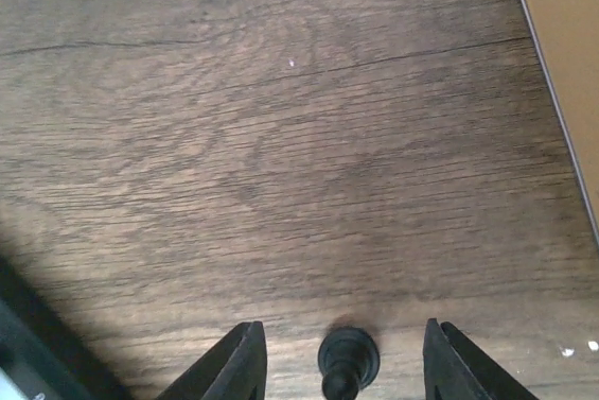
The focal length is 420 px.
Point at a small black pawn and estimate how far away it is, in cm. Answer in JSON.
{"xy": [347, 352], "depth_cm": 12.5}
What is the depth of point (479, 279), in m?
0.131
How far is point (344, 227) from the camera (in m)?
0.137
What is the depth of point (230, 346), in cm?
7.9
